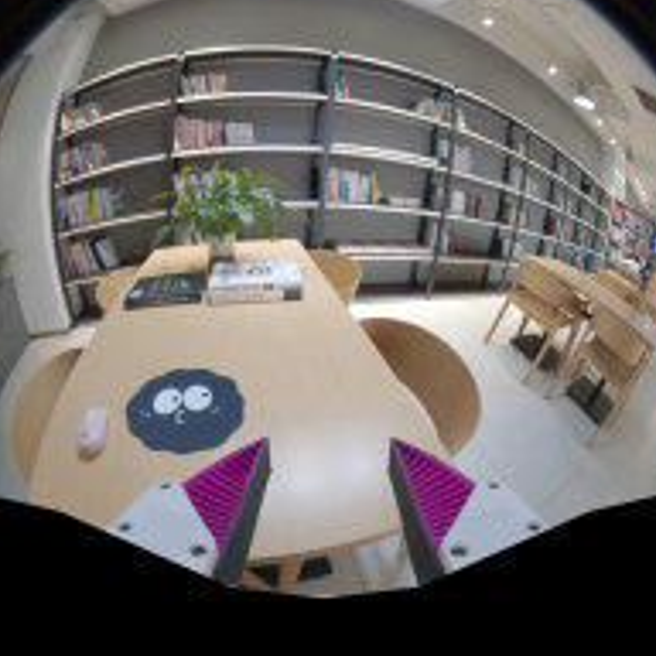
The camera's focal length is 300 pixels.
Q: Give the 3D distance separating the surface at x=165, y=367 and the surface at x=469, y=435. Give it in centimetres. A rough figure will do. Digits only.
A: 62
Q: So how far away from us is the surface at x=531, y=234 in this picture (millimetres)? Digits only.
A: 2816
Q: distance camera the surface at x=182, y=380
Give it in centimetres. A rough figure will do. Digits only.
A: 52
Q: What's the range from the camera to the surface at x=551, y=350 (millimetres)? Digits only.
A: 2140
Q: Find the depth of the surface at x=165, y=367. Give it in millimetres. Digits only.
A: 547
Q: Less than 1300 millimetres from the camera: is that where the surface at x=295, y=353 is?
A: yes
